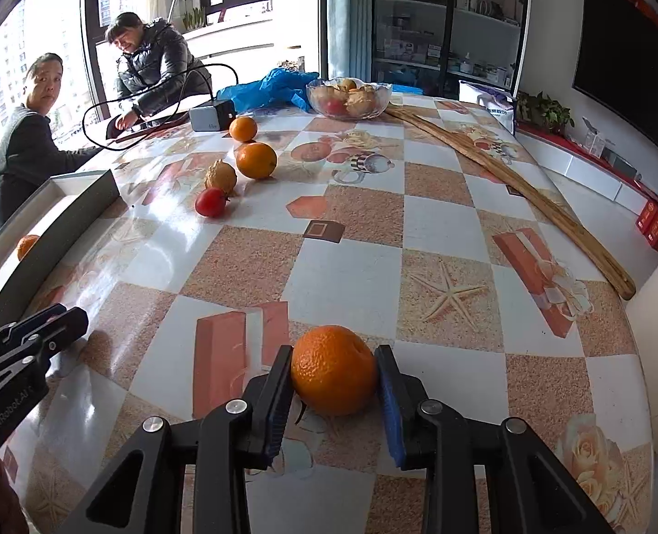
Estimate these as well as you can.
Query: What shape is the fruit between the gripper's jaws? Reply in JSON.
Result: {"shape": "round"}
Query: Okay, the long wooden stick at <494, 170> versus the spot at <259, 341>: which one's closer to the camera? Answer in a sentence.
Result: That's the spot at <259, 341>.
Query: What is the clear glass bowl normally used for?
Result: Holding or serving food
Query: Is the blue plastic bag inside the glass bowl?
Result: No, it is on the table beside the bowl.
